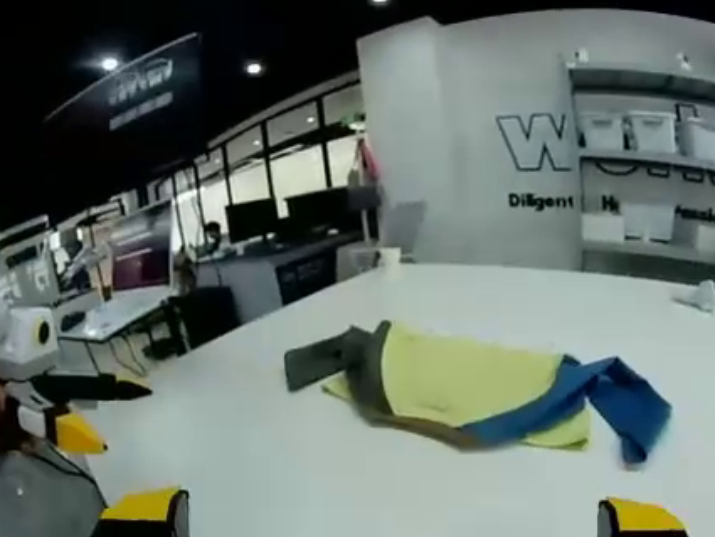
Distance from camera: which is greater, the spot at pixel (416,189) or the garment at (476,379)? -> The spot at pixel (416,189)
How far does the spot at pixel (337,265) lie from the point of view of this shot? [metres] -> 2.795 m
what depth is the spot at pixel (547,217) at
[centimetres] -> 244.7 cm
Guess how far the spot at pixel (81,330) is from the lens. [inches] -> 26.3 in
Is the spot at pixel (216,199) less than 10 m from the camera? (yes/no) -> Yes
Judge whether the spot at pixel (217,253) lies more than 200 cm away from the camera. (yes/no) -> Yes
